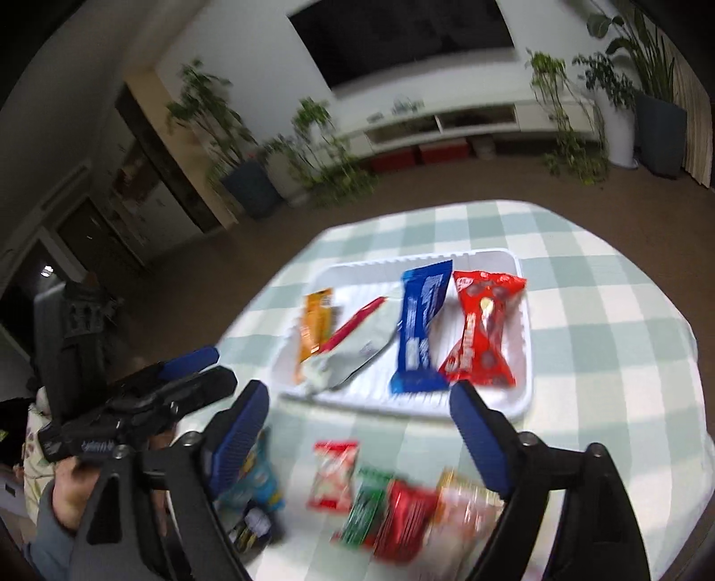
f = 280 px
<question>distance the blue bar seen at (420, 326) and the green packet seen at (364, 510)
Answer in a sentence.</question>
<answer>Taking depth into account, the blue bar seen at (420, 326) and the green packet seen at (364, 510) are 16.8 centimetres apart.</answer>
<question>State how much farther from the camera the large colourful snack bag seen at (259, 483) is than the dark red packet seen at (405, 519). Answer in a sentence.</question>
<answer>Behind the dark red packet seen at (405, 519), at a greater camera distance, sits the large colourful snack bag seen at (259, 483), by 6.7 centimetres.</answer>
<question>Checking: how far is the orange bar seen at (315, 322) from my camera right now? Answer in a sentence.</question>
<answer>The orange bar seen at (315, 322) is at a depth of 31.9 centimetres.</answer>
<question>Give me the depth of point (230, 446). Answer in a sentence.</question>
<answer>The distance from the camera to point (230, 446) is 7.0 centimetres.</answer>
<question>Is the green packet seen at (364, 510) more remote from the camera than the white-and-red packet seen at (358, 344)? Answer yes or no.</question>
<answer>No</answer>
<question>The small red-and-white packet seen at (333, 474) — depth? Answer in a sentence.</question>
<answer>The distance between the lens and the small red-and-white packet seen at (333, 474) is 21.4 centimetres.</answer>
<question>What's the depth of the pale packet seen at (465, 514) in this frame? Answer in a sentence.</question>
<answer>The estimated depth of the pale packet seen at (465, 514) from the camera is 13.6 centimetres.</answer>
